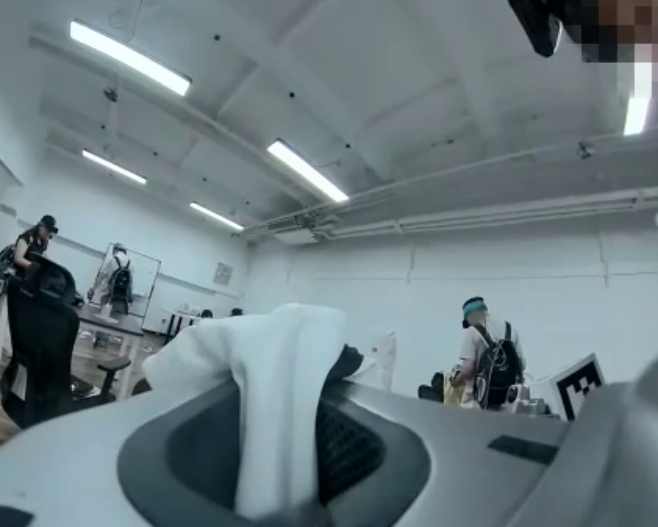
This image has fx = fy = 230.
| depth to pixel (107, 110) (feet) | 7.8 |
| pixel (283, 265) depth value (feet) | 18.5 |
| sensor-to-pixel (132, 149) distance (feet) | 10.9 |
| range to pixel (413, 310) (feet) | 11.9 |
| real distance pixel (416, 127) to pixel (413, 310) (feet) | 8.5 |
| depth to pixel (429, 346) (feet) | 10.9 |
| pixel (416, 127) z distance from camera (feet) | 9.9 |
